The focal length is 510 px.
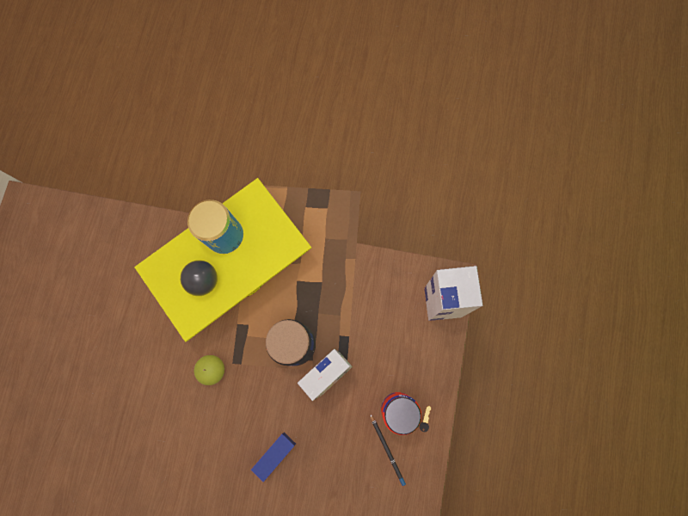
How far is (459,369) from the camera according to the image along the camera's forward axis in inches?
41.04

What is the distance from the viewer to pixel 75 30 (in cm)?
204.9

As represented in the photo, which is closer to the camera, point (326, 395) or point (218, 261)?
point (218, 261)

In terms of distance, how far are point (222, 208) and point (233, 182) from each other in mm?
1033

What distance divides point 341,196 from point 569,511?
4.122ft

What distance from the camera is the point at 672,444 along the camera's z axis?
162.8 cm

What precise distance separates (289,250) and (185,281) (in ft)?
0.649

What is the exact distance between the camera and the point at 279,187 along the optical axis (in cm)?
114.2

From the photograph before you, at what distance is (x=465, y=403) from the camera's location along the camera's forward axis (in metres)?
1.682

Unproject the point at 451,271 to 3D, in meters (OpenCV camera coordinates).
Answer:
(0.185, 0.023, 0.881)

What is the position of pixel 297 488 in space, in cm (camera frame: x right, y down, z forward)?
(-9.0, 45.2, 100.8)

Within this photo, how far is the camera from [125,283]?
1112mm

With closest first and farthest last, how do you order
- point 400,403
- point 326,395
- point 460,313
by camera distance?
point 400,403 < point 460,313 < point 326,395

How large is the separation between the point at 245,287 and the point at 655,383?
143.4 centimetres

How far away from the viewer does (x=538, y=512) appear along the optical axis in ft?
5.260

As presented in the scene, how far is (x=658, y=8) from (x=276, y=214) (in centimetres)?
185.6

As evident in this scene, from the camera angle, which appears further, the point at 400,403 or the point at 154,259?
the point at 154,259

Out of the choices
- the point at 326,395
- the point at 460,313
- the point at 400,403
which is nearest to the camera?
the point at 400,403

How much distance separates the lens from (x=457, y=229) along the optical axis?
180.7 cm

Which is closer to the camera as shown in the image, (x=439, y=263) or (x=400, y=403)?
(x=400, y=403)

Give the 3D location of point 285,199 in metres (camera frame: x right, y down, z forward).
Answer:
(-0.128, -0.130, 1.136)

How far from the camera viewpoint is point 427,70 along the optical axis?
1.944 metres

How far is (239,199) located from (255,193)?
3.4 cm
